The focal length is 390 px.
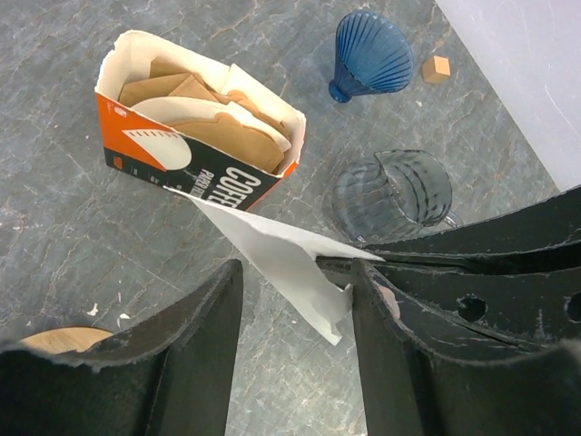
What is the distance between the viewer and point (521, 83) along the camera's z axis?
1.912 ft

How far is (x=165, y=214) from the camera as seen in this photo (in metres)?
0.37

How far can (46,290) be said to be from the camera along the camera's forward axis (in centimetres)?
32.5

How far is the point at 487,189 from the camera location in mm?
538

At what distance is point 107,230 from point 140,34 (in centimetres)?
17.1

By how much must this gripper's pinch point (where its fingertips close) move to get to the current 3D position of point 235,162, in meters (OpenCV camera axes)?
(-0.040, -0.058, 0.123)

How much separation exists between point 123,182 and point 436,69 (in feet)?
1.35

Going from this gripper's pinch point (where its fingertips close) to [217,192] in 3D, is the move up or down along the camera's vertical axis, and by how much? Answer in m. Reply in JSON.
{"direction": "up", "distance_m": 0.041}

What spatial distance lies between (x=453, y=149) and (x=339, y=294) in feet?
1.38

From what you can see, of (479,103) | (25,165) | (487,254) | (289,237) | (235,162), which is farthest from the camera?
(479,103)

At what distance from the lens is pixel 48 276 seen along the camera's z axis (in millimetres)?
327

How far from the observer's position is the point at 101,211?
35.1 centimetres

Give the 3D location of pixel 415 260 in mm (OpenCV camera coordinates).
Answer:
(46, 16, 144)

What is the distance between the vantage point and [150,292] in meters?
0.35

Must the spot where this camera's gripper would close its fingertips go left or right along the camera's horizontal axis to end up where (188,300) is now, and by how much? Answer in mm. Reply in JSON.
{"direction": "left", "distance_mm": 29}

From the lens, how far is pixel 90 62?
373 mm

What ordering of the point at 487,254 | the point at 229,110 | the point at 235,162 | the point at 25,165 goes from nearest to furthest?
the point at 487,254 → the point at 235,162 → the point at 229,110 → the point at 25,165

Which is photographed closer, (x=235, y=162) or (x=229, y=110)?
(x=235, y=162)

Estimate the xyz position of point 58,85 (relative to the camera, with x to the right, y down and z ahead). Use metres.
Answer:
(-0.210, -0.120, 0.359)

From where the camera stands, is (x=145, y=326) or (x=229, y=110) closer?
(x=145, y=326)

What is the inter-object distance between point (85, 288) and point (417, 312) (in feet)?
1.04

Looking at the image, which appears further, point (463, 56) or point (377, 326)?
point (463, 56)

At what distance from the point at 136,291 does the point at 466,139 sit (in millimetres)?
462

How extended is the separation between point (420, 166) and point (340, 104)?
141mm

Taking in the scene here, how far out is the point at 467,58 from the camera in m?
0.58

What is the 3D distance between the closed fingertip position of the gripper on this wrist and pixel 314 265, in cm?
2.9

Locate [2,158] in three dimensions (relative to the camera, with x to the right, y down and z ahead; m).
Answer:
(-0.241, -0.050, 0.332)
